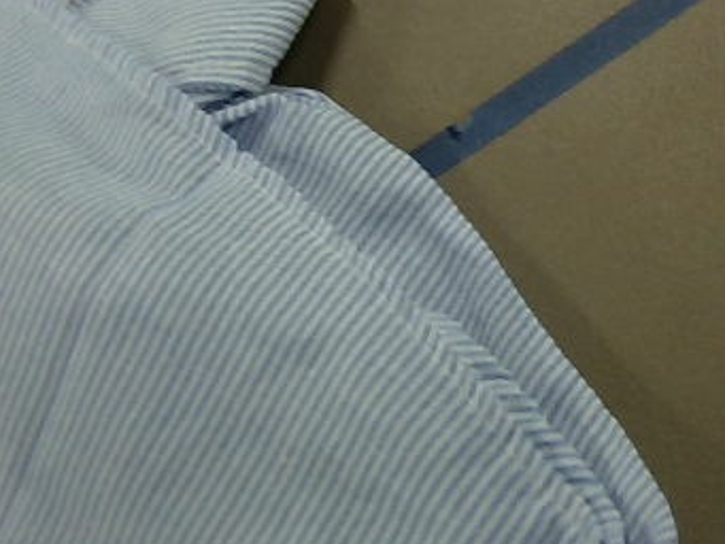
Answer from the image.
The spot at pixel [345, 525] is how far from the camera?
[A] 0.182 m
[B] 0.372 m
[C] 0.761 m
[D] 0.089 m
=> A
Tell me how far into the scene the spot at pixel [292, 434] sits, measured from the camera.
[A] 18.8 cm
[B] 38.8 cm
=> A
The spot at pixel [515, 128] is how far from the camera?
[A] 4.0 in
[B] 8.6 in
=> B
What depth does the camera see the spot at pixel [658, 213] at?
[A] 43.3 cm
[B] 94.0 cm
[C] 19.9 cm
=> C
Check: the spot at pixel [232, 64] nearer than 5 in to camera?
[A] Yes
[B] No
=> B
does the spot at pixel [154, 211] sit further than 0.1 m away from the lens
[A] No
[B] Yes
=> B
